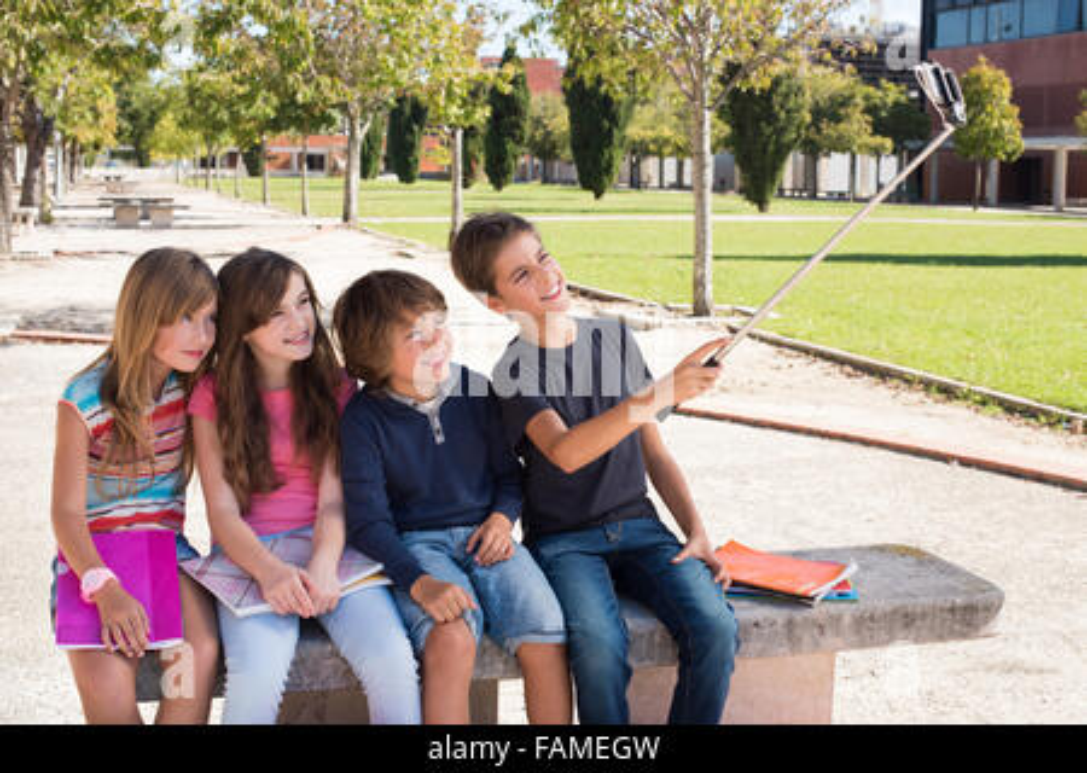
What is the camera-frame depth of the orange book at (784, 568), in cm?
312.3
